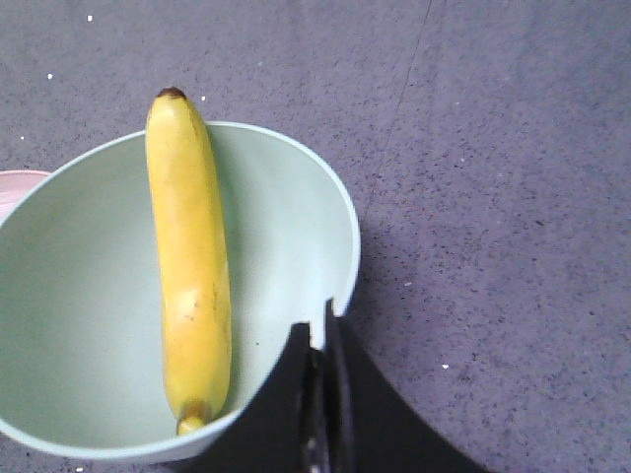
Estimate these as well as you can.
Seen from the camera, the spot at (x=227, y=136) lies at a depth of 30.3 centimetres.
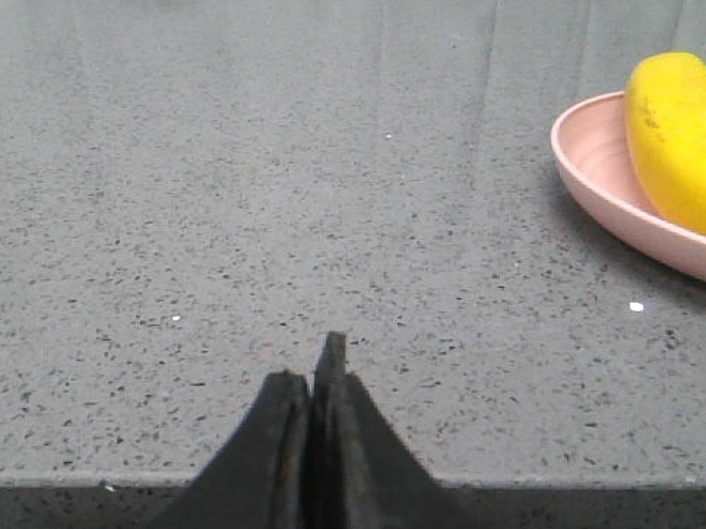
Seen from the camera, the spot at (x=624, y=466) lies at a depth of 19.2 centimetres.
